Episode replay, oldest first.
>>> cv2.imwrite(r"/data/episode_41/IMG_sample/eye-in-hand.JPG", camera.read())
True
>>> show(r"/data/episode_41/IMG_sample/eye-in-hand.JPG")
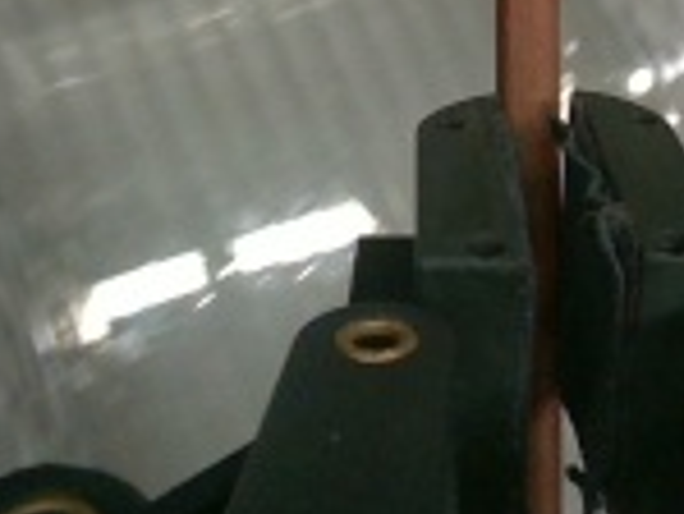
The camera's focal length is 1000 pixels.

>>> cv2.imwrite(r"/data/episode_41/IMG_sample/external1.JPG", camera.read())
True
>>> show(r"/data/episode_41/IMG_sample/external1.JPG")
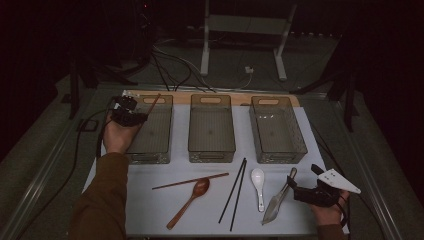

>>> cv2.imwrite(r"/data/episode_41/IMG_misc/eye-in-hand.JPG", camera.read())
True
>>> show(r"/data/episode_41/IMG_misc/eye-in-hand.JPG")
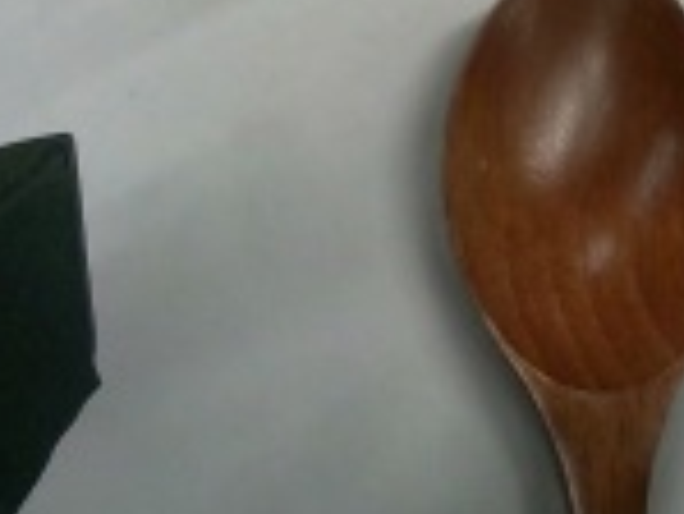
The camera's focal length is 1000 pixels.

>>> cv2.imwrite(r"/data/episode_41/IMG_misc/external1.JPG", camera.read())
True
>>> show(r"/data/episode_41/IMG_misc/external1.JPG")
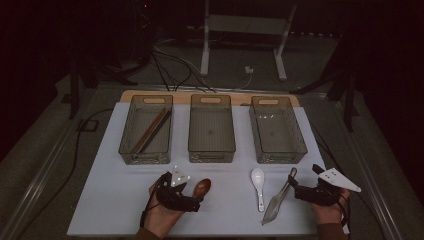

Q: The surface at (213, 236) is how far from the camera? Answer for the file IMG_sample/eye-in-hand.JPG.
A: 224mm
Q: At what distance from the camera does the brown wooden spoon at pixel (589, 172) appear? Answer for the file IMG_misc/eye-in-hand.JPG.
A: 136mm
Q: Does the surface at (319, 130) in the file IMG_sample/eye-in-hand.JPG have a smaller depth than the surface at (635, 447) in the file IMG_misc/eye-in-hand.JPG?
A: no
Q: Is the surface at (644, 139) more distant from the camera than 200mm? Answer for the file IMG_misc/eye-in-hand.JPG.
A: no
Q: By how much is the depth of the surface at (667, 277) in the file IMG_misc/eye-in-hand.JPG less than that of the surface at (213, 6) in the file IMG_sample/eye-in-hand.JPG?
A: 106mm
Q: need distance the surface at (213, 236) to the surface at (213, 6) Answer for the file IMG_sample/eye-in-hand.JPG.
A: 58mm
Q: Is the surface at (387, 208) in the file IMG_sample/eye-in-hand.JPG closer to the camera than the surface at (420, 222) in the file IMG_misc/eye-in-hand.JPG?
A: no
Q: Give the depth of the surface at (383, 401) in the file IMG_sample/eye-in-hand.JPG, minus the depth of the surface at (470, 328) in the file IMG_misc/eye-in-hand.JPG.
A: -76mm
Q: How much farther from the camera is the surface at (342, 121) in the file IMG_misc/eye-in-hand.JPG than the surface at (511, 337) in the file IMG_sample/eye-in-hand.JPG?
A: 78mm
